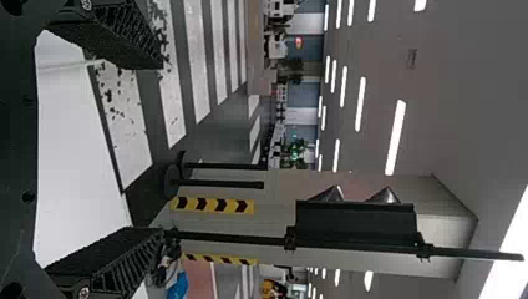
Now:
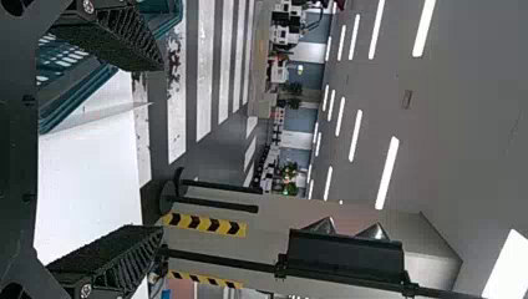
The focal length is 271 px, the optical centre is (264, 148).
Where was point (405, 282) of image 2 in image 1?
[419, 243]
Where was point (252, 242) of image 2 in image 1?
[260, 218]
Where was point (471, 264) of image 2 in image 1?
[487, 221]
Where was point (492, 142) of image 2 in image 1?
[506, 92]
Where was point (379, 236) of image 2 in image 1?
[389, 200]
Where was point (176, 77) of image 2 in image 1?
[165, 57]
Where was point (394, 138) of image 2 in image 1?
[400, 102]
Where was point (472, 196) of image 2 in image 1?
[486, 151]
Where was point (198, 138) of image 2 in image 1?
[198, 120]
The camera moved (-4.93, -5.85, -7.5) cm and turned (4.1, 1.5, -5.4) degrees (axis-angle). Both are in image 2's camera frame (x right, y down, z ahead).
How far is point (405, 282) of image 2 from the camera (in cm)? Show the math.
Same point in image 1: (419, 243)
Lens distortion: small
Without the rotation = (419, 243) rotated by (-4.1, -1.5, 5.4) degrees = (404, 278)
Shift in y = 278 − 282 = -4 px, too small to triangulate
Depth by eye ≈ 161.4 cm
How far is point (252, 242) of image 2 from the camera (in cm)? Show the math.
Same point in image 1: (260, 218)
Lens distortion: small
Without the rotation = (260, 218) rotated by (-4.1, -1.5, 5.4) degrees = (245, 238)
Shift in x = 245 − 252 = -7 px, too small to triangulate
Depth by eye ≈ 253.9 cm
